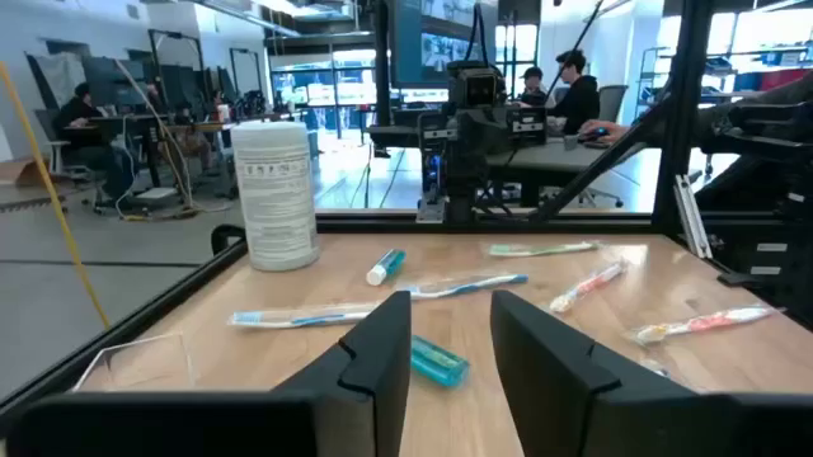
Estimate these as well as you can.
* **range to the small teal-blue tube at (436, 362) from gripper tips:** 27.4 cm
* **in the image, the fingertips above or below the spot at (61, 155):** below
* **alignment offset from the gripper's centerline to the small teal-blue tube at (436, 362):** right by 1.3 cm and down by 17.8 cm
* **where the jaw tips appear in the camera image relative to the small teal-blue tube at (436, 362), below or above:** above
